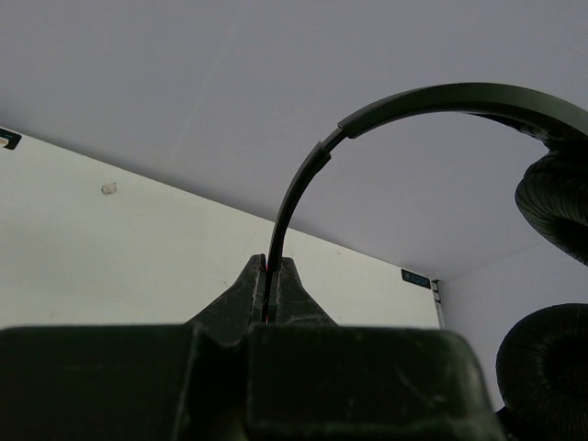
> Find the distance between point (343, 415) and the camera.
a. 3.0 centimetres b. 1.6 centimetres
a
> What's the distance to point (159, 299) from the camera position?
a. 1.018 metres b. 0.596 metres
b
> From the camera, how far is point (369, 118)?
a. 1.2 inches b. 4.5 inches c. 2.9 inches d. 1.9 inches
b
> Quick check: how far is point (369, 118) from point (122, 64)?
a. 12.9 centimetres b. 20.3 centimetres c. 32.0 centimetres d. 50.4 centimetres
d
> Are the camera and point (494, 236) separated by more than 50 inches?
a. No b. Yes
a
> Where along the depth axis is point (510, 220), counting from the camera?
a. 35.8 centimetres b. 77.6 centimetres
b
